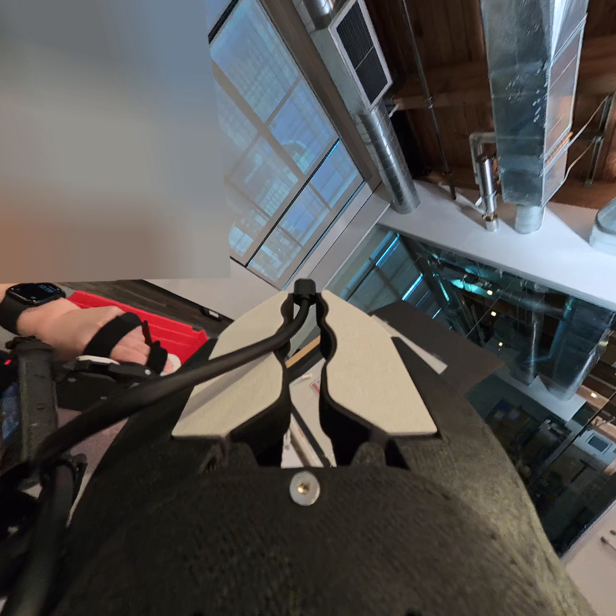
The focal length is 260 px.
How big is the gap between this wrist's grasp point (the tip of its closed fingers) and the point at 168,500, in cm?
10.9

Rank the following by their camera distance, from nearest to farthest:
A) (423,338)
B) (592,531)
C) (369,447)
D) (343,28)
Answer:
(369,447) → (423,338) → (343,28) → (592,531)

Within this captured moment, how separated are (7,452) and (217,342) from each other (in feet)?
0.782

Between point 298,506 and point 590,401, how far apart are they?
22.985 feet

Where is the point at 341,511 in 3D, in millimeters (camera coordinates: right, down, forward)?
(6, 37, 47)

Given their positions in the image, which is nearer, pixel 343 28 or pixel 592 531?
pixel 343 28

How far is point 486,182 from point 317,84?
6.548 feet

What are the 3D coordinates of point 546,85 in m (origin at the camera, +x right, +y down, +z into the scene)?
(1.297, -1.210, 1.406)

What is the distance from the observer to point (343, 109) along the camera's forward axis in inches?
118.63

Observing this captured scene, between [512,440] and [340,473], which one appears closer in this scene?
[340,473]

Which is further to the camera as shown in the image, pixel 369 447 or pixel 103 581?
pixel 369 447

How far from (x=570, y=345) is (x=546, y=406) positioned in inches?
59.66

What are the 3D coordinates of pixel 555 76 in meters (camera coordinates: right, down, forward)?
(1.338, -1.251, 1.397)

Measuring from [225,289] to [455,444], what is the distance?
11.424 ft

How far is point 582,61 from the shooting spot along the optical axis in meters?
1.632

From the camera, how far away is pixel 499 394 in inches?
196.22

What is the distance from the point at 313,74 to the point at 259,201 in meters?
1.379

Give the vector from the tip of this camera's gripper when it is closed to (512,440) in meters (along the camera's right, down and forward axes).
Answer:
(3.590, 2.338, 4.397)

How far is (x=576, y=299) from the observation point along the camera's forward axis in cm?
296.5

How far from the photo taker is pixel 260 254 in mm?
3470

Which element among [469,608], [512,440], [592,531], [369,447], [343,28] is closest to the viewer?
[469,608]

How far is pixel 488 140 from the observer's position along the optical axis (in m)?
2.126

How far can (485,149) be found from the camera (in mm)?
2321

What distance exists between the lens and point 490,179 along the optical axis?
2.211 meters

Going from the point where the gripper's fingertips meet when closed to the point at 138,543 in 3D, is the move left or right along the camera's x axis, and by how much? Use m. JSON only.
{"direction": "left", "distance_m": 0.027}

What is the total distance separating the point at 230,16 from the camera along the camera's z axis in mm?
2224

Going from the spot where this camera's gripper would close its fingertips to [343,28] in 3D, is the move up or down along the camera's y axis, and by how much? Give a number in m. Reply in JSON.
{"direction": "up", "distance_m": 2.028}
